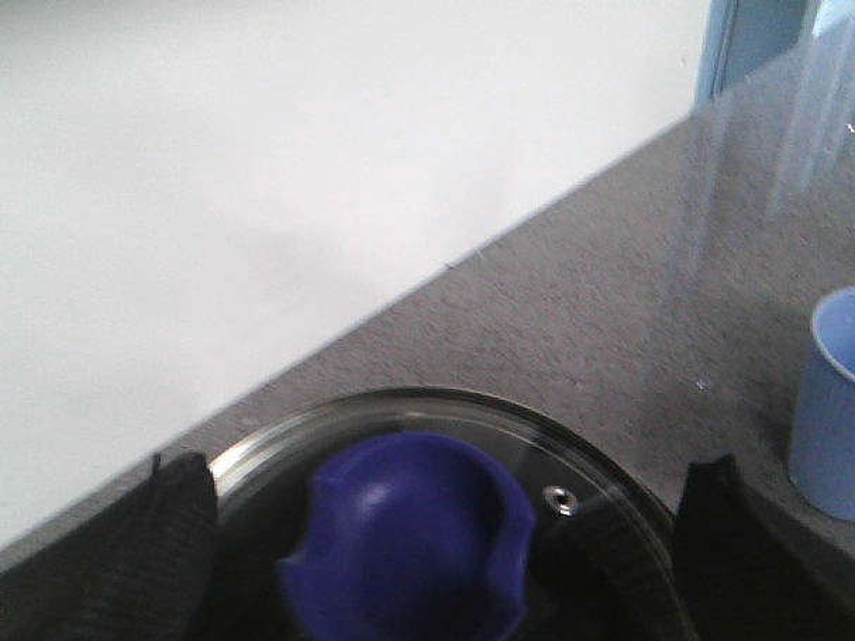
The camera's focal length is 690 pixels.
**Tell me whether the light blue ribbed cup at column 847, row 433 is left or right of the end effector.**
right

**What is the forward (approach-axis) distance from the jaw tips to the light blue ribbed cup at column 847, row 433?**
Looks like 7.0 in.

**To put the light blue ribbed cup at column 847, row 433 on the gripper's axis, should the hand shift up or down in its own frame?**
Go down.

